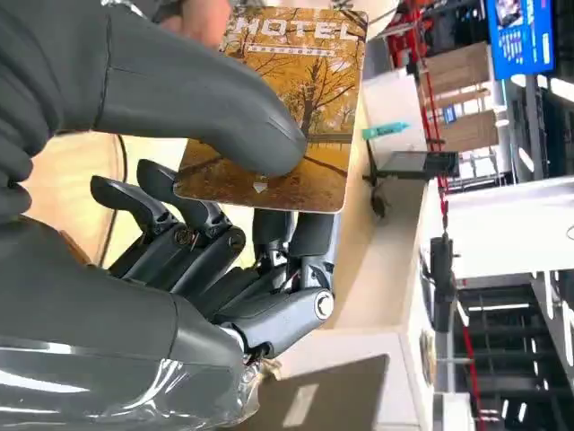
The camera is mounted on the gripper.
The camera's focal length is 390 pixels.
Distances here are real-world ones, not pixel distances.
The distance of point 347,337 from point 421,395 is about 158 mm.
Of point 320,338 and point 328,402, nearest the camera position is point 328,402.
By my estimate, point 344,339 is 665 mm from the camera.
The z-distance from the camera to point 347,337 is 663 mm.
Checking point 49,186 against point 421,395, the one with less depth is point 49,186.
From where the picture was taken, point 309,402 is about 468 mm away.
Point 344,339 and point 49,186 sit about 501 mm from each other.
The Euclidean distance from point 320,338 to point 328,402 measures 233 mm.
